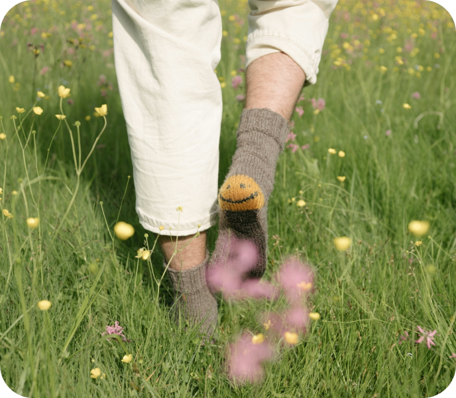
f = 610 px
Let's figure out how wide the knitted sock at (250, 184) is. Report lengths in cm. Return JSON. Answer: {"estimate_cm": 7.7}
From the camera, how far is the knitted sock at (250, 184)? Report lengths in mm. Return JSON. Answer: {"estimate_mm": 920}
